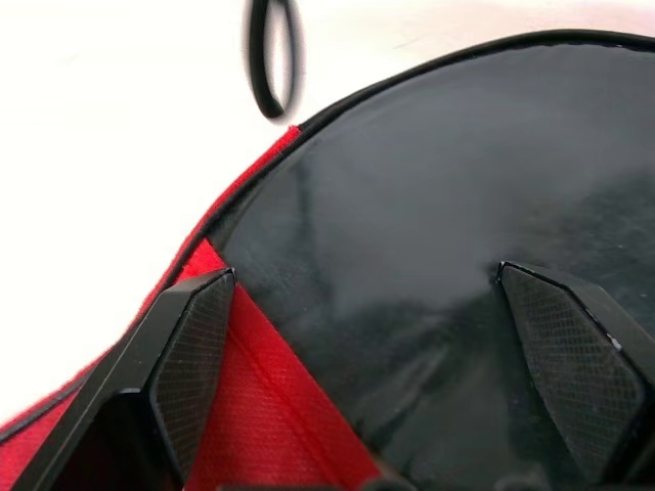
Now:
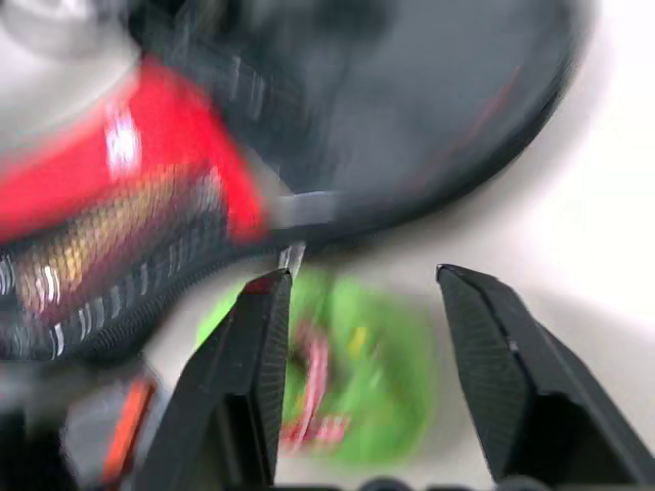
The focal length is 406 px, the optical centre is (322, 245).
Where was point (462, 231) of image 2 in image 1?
out of view
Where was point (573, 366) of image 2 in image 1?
on the gripper
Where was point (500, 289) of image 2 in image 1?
on the gripper
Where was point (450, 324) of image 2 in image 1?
on the gripper
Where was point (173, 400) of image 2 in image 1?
on the gripper
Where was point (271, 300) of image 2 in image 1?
on the gripper
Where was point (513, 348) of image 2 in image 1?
on the gripper
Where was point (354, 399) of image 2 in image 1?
out of view
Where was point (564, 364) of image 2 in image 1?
on the gripper
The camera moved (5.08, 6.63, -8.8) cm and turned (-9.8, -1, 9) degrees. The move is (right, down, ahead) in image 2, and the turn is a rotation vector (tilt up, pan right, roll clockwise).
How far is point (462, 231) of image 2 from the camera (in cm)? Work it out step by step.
Match in image 1: out of view, so can't triangulate
Estimated depth ≈ 15.0 cm
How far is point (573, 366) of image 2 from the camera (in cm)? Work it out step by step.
Match in image 1: it moves with the camera, so can't triangulate
Estimated depth ≈ 6.5 cm
